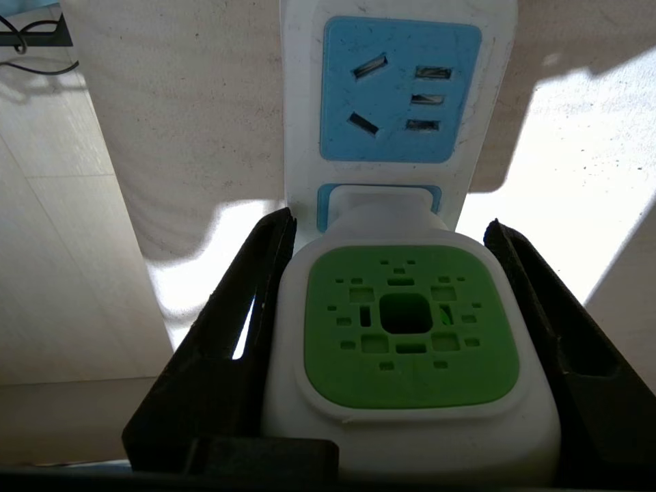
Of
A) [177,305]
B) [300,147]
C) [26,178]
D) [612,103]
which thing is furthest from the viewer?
[26,178]

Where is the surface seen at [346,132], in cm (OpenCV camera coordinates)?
(0.4, -2.7, 10.5)

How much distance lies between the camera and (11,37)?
0.669 meters

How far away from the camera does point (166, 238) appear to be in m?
0.178

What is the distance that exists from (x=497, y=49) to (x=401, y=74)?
2.2 cm

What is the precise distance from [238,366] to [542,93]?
126 millimetres

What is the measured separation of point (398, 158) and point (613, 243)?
134mm

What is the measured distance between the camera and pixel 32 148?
1.074m

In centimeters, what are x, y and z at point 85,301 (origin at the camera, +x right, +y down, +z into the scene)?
(-76.2, 17.6, 143.5)

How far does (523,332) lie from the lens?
0.076m

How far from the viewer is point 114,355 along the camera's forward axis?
1.644 meters

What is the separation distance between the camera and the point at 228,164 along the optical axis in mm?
152

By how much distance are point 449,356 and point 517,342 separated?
1.3cm

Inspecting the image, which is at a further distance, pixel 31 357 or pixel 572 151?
pixel 31 357

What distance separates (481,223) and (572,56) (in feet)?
0.223

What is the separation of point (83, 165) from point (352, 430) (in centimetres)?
122.7

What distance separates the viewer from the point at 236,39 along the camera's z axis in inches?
4.89

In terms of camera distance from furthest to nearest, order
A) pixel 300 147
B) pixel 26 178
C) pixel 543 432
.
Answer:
1. pixel 26 178
2. pixel 300 147
3. pixel 543 432

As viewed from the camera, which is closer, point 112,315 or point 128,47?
point 128,47

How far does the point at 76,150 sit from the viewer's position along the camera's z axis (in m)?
1.085

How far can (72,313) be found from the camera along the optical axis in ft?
4.813

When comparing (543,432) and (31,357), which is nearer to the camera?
(543,432)

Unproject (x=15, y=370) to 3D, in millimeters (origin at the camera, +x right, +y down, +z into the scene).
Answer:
(-1128, 449, 1655)
